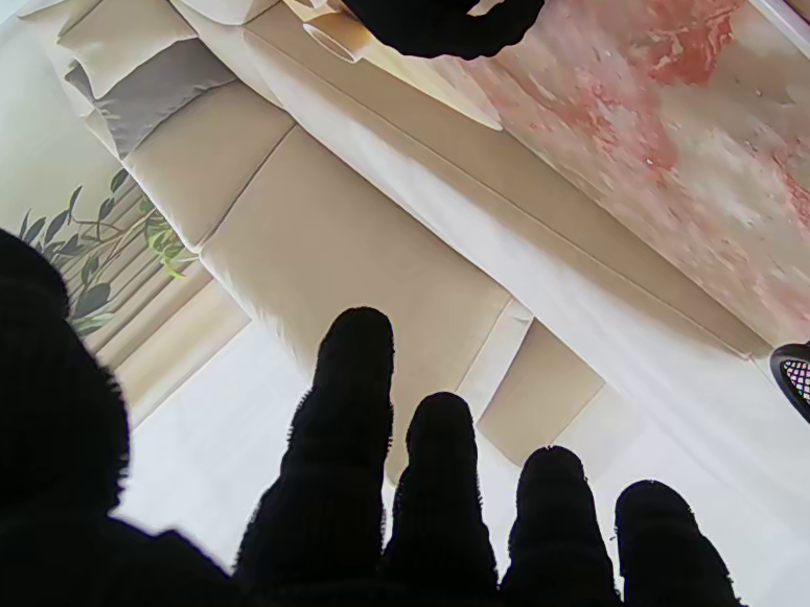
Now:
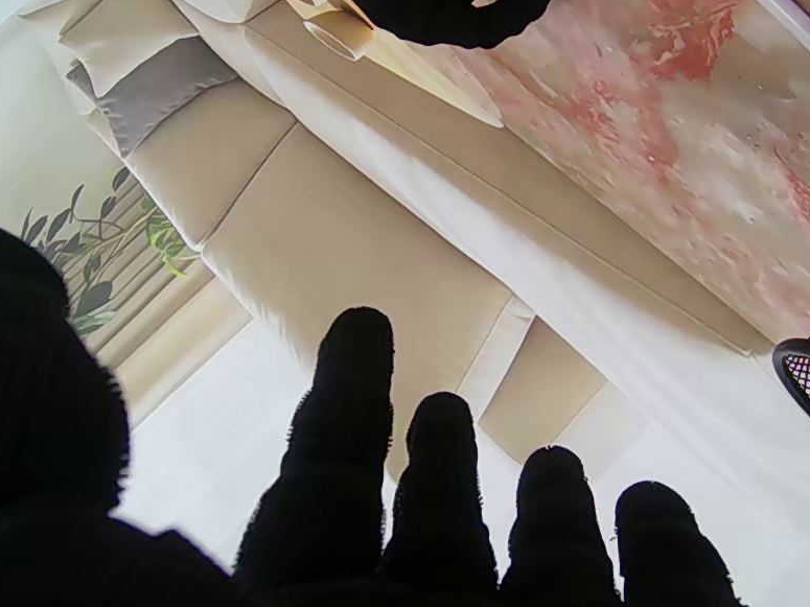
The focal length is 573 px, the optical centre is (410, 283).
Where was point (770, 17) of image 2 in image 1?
[768, 23]
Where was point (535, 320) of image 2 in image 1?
[534, 322]
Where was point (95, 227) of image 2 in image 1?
[93, 228]
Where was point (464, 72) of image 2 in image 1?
[463, 75]
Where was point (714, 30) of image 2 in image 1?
[712, 36]
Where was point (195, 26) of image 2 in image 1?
[194, 28]
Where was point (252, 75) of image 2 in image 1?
[251, 77]
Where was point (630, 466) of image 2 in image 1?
[629, 466]
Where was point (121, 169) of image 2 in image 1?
[120, 171]
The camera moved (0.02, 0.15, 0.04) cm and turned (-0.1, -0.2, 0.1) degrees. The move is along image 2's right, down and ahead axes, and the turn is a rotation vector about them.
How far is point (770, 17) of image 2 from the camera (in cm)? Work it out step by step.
Match in image 1: (768, 23)
Lens distortion: small
With the camera's turn undone = (768, 23) rotated by (0.1, 0.2, -0.1) degrees = (771, 21)
Shift in y = 21 - 17 = 4 px, too small to triangulate
Depth ~ 23.2 cm
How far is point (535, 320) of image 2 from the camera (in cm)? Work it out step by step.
Match in image 1: (534, 322)
Lens distortion: small
With the camera's turn undone = (534, 322) rotated by (0.1, 0.2, -0.1) degrees = (536, 321)
Shift in x = 536 - 535 = 1 px, too small to triangulate
Depth ~ 58.2 cm
